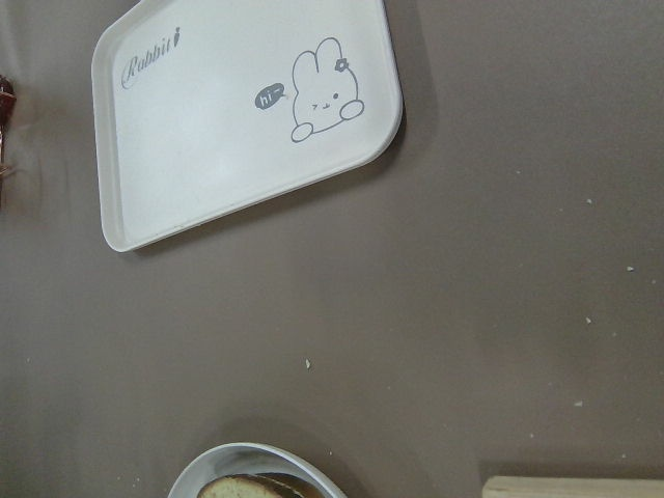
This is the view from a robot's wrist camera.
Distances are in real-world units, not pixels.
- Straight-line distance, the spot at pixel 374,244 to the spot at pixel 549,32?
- Roughly 14.9 centimetres
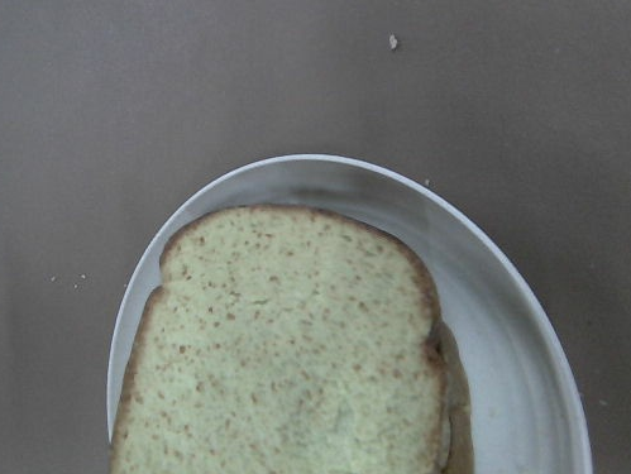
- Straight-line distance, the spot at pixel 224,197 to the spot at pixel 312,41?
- Roughly 7.8 centimetres
